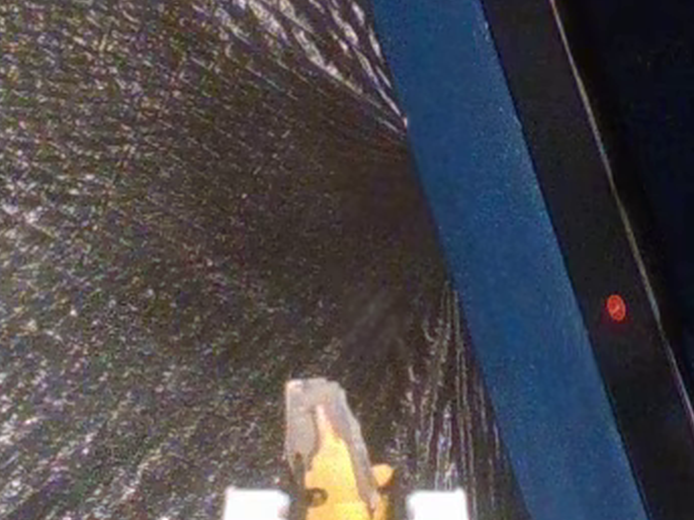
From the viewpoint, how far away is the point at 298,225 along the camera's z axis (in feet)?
1.394

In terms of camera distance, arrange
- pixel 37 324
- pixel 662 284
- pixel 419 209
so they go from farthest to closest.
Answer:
pixel 662 284
pixel 419 209
pixel 37 324

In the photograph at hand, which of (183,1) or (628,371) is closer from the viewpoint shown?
(183,1)

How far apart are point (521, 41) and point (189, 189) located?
0.183 m

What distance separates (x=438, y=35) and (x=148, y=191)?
0.574ft

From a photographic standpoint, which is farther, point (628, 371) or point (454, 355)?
point (628, 371)

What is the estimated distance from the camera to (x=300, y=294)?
0.417 metres

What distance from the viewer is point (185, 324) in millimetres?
396

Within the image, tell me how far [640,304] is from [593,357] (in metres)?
0.035

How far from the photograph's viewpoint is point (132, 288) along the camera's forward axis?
1.285 feet

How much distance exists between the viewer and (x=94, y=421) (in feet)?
1.230

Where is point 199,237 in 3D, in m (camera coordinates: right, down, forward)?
(-0.049, -0.007, 0.406)

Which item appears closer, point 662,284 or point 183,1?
point 183,1

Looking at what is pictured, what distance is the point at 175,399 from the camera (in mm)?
388

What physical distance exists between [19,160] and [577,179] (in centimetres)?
23.3

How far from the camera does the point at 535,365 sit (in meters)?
0.503

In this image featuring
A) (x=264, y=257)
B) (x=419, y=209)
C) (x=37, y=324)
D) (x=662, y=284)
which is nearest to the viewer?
(x=37, y=324)

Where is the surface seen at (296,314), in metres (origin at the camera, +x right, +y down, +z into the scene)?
(-0.017, 0.018, 0.415)

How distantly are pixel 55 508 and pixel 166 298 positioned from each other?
7.4 cm

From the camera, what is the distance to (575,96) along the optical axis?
19.89 inches

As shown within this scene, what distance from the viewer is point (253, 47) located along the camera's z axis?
17.13 inches

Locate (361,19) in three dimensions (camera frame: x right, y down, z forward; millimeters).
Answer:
(5, -90, 460)

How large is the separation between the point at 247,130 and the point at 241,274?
52mm
